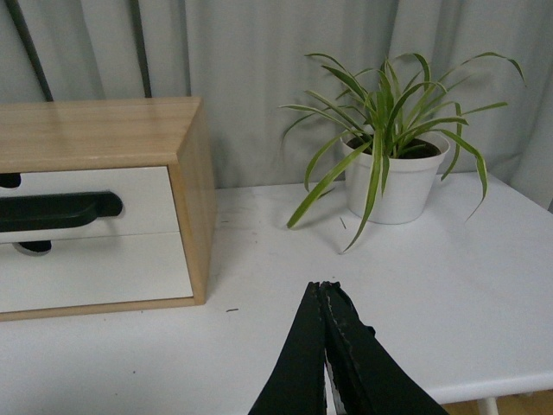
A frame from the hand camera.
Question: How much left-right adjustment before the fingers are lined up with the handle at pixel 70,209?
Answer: left 8.1 in

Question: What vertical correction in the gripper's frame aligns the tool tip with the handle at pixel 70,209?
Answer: down 3.6 in

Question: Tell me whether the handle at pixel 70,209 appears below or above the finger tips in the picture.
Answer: above

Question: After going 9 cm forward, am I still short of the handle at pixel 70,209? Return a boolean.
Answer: true

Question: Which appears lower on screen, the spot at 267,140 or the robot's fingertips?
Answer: the robot's fingertips

